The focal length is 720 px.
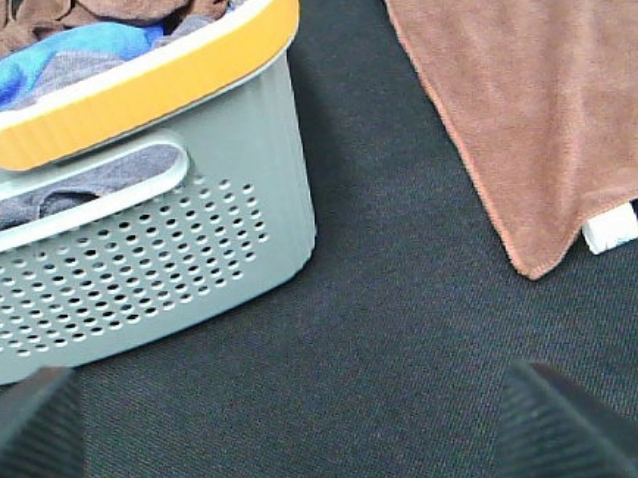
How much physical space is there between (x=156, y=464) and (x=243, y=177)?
159 mm

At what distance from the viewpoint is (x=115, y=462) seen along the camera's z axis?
1.268 ft

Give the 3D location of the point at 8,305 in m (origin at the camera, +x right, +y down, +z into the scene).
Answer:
(-0.155, 0.033, 0.358)

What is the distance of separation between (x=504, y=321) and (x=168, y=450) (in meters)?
0.195

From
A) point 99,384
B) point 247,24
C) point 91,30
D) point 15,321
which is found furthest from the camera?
point 91,30

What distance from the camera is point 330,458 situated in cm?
37.2

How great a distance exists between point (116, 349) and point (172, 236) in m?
0.097

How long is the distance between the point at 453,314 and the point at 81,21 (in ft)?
1.184

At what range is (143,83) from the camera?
0.276 metres

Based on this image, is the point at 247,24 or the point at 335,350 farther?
the point at 335,350

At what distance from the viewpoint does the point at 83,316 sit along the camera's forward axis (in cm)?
38.2

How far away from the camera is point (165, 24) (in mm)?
535

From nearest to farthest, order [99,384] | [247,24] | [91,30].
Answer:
1. [247,24]
2. [99,384]
3. [91,30]

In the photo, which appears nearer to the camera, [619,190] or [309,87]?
[619,190]

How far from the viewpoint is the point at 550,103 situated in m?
0.498

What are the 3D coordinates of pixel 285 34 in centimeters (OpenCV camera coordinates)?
(-1.4, -8.5, 30.1)

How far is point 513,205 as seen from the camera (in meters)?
0.449

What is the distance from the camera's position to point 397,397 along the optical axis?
1.269 feet

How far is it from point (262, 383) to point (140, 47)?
261mm

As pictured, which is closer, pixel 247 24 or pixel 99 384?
pixel 247 24

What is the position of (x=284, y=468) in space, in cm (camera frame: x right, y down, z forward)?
(-1.8, 11.7, 37.2)

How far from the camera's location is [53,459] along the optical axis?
0.105 metres

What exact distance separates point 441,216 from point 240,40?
21.2cm
